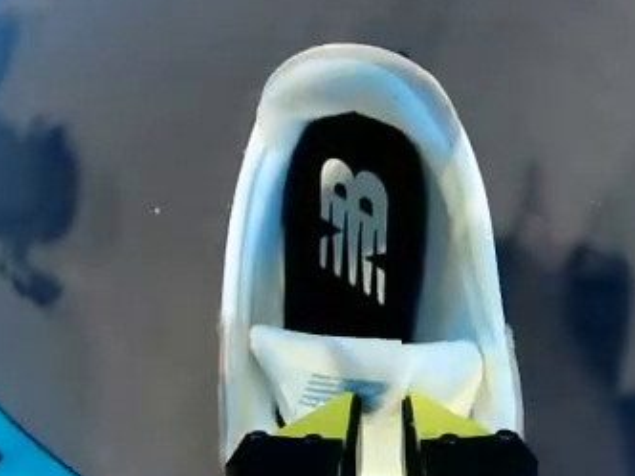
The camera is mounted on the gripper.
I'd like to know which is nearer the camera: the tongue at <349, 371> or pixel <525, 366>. the tongue at <349, 371>
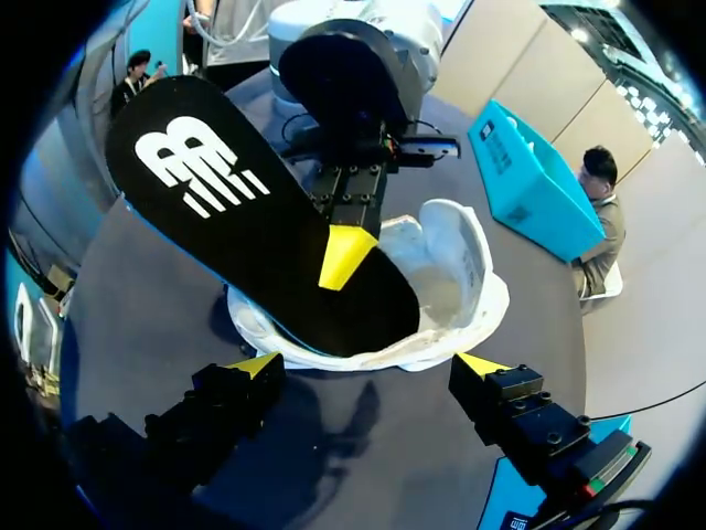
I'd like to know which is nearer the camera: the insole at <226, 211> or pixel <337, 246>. the insole at <226, 211>
